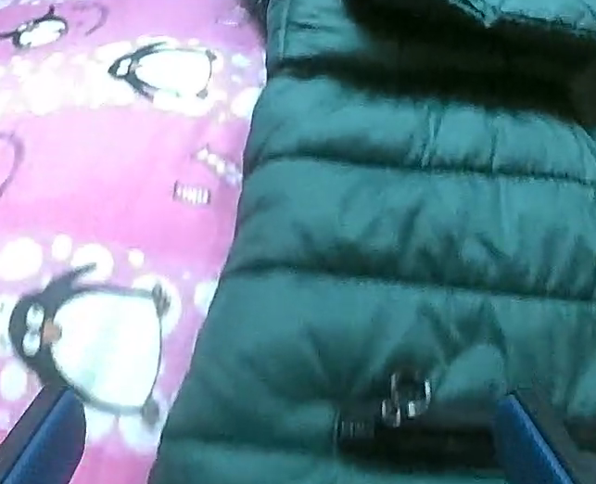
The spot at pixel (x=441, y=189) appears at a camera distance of 18 cm.
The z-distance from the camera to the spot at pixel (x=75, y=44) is 29 cm.
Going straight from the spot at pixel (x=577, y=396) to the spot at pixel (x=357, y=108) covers 12 cm.
